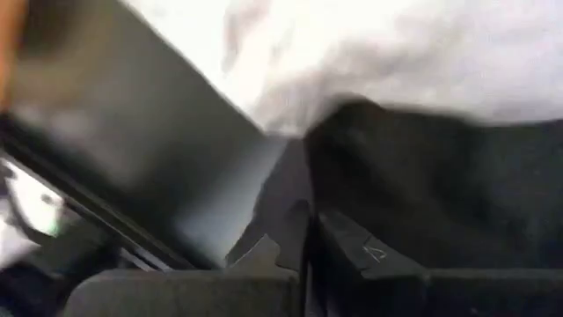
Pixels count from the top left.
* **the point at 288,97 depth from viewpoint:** 15.8 cm
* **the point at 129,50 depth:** 17.9 cm
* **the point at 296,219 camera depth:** 8.4 cm
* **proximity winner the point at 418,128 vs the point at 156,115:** the point at 418,128
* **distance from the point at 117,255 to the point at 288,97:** 18.2 cm
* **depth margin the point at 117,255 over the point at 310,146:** 4.8 cm
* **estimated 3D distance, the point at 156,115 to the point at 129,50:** 4.3 cm
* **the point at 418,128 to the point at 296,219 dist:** 10.5 cm
